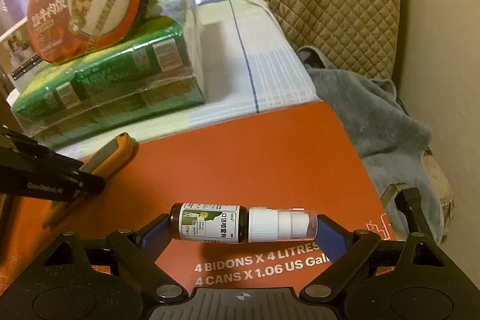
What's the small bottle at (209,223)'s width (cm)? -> 1.9
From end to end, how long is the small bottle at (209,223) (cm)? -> 7.8
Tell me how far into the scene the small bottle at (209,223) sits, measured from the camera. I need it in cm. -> 12.8
